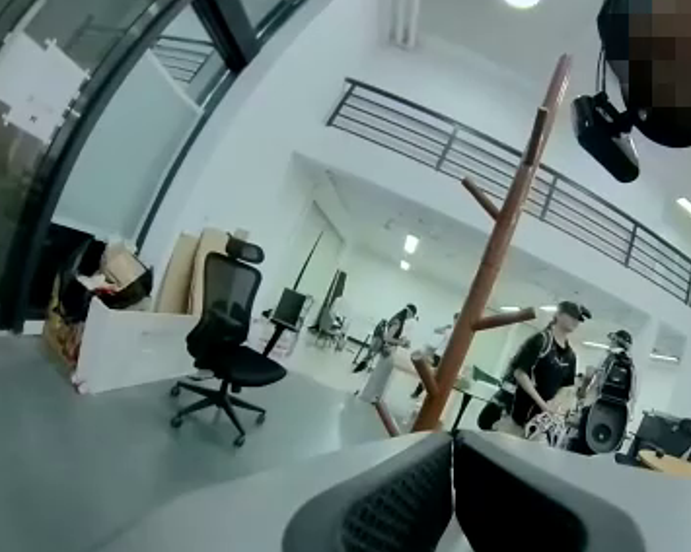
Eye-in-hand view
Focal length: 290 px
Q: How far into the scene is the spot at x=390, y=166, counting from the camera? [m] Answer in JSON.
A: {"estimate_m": 3.57}
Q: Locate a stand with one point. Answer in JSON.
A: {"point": [493, 263]}
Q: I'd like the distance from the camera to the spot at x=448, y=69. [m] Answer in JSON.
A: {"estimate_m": 3.80}
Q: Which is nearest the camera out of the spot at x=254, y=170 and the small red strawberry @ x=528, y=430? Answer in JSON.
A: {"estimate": null}
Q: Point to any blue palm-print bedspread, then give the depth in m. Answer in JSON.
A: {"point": null, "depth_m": null}
